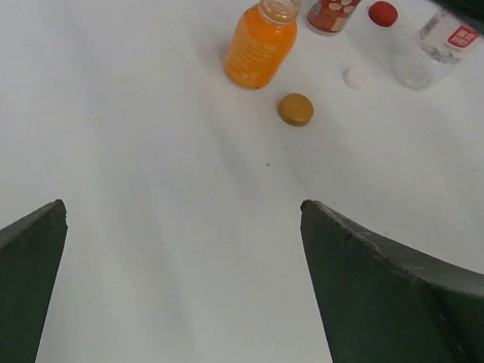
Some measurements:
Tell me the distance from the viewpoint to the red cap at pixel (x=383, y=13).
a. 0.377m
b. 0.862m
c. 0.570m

c

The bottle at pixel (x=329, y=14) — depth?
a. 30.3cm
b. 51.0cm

b

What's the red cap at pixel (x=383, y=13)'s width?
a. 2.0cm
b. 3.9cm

b

